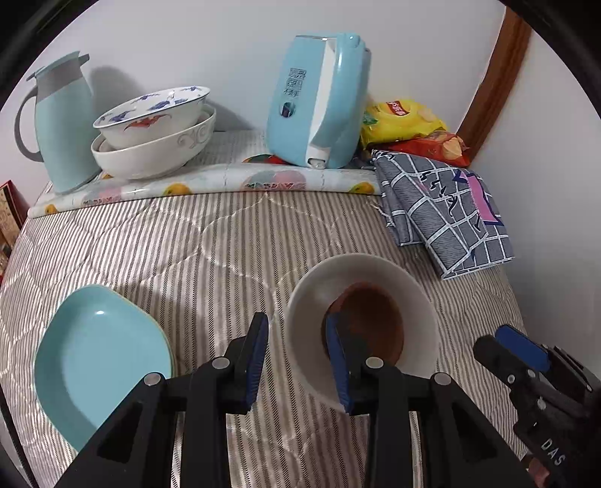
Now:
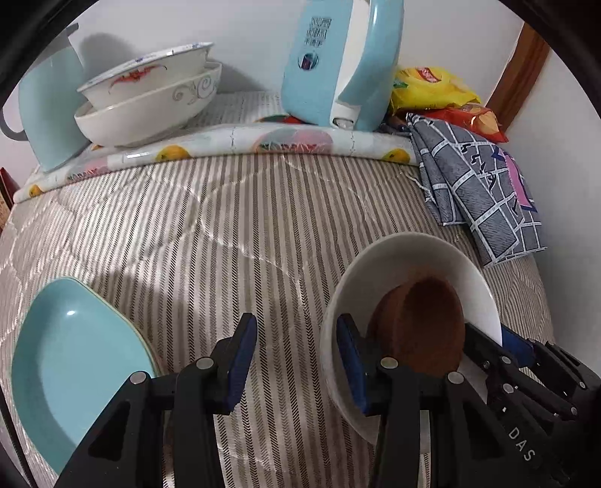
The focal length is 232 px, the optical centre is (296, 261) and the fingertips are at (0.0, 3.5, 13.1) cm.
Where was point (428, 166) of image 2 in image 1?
[388, 195]
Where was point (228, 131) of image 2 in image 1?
[221, 172]
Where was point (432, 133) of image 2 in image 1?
[392, 166]
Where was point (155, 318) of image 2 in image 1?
[166, 322]
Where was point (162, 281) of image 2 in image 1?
[172, 292]
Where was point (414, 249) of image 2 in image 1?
[356, 266]
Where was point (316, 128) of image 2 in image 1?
[293, 169]
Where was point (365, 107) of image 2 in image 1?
[335, 148]
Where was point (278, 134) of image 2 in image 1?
[261, 176]
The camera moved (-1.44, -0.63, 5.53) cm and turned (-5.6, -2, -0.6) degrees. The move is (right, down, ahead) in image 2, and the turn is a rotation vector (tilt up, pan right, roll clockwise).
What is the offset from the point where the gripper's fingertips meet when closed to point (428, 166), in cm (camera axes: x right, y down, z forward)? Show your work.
In image 1: (388, 195)
Lens distortion: too large to triangulate
Estimated depth ~ 20.9 cm
Right of the camera ~ 14.4 cm
Down from the camera ~ -10.5 cm
Offset = (right, down, depth) - fingertips = (14.4, -10.5, 20.9) - (0.0, 3.5, 13.1) = (14.4, -14.0, 7.8) cm
Between the fingers? no
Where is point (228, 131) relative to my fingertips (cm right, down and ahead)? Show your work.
In image 1: (221, 172)
Lens distortion: too large to triangulate
Estimated depth ~ 19.5 cm
Right of the camera ~ -6.8 cm
Down from the camera ~ -12.8 cm
Offset = (right, down, depth) - fingertips = (-6.8, -12.8, 19.5) - (0.0, 3.5, 13.1) = (-6.8, -16.3, 6.4) cm
Between the fingers? no
